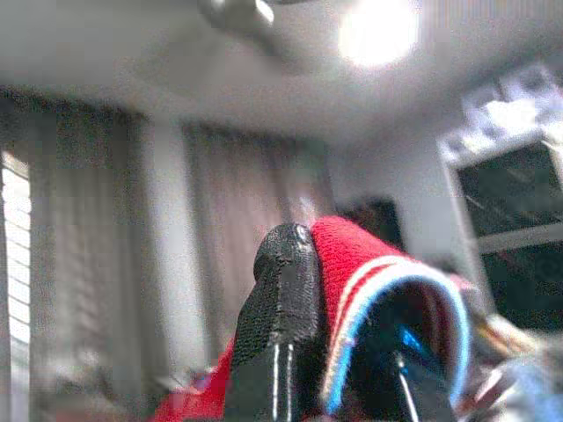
Checking: how far is the spot at pixel column 310, row 274 from my camera right now? No need to be exact.
0.07m.
Guess how far the spot at pixel column 309, row 256 is from the lens. No need to be exact.
0.07m.
How far back from the lens is the spot at pixel column 418, row 290? No need to be exact.
0.06m.
The spot at pixel column 309, row 256 and the spot at pixel column 418, row 290: distance? No need to be exact.
0.02m.
the camera and the spot at pixel column 339, row 259 less than 0.14m apart?
Yes.
